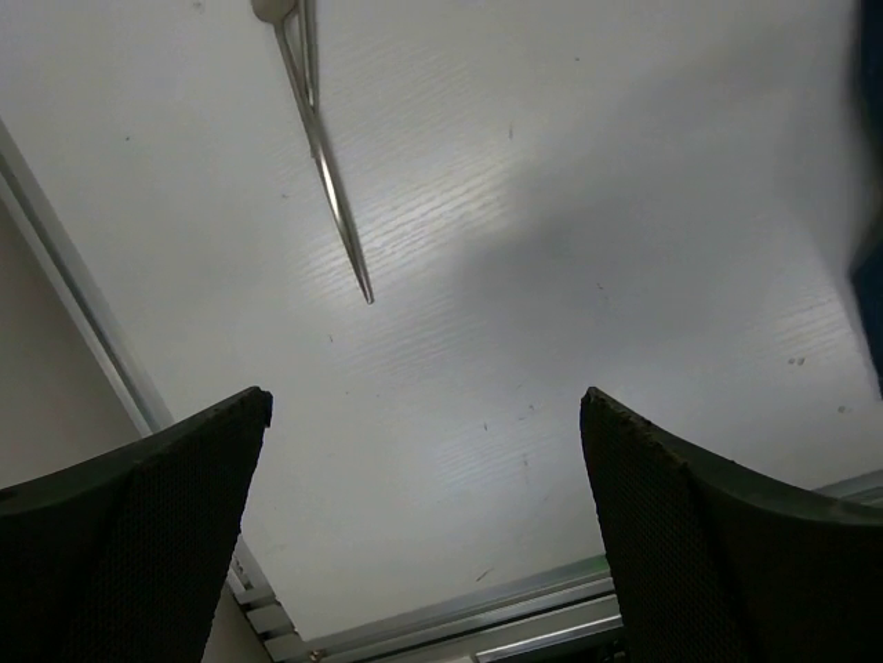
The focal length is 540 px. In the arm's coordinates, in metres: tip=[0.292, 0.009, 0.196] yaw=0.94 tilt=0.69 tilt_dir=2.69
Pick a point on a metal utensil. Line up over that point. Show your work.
Metal utensil: pixel (320, 145)
Going straight down, the gripper lands at: (477, 302)
Error right in the picture ≈ -0.094 m
Error up in the picture ≈ 0.091 m
Picture right, in the arm's axes = (cos(yaw), sin(yaw)) = (cos(0.94), sin(0.94)) = (0.590, 0.808)
Picture up, in the arm's axes = (-sin(yaw), cos(yaw)) = (-0.808, 0.590)
Move = error right × picture right + error up × picture up = -0.094 × (0.590, 0.808) + 0.091 × (-0.808, 0.590) = (-0.129, -0.022) m
Target = tip + move = (0.292, 0.009) + (-0.129, -0.022) = (0.163, -0.013) m
Length of the move = √((-0.129)² + (-0.022)²) = 0.131 m
Lined up before moving (within 0.02 m)? 0.131 ≥ 0.02, so no
